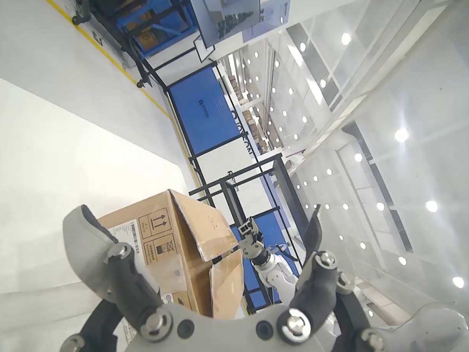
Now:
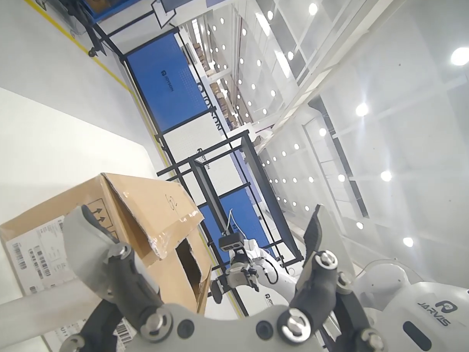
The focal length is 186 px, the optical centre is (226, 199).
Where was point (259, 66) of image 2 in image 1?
[291, 94]
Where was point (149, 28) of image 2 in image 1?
[190, 63]
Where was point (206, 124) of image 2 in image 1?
[237, 148]
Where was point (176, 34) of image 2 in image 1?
[214, 68]
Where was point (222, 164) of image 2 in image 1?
[251, 186]
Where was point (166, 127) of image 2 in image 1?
[199, 151]
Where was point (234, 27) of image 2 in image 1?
[267, 60]
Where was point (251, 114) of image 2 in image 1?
[282, 139]
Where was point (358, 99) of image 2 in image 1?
[396, 124]
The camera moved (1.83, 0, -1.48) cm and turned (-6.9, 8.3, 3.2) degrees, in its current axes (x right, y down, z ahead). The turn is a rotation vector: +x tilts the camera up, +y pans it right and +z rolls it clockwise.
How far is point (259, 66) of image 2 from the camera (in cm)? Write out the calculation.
In image 1: (291, 94)
Lens distortion: small
Without the rotation = (291, 94) rotated by (6.9, -8.3, -3.2) degrees = (259, 64)
Shift in y = 64 - 66 = -2 px, too small to triangulate
Depth ≈ 482.2 cm
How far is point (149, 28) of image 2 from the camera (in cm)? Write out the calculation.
In image 1: (190, 63)
Lens distortion: too large to triangulate
Depth ≈ 280.8 cm
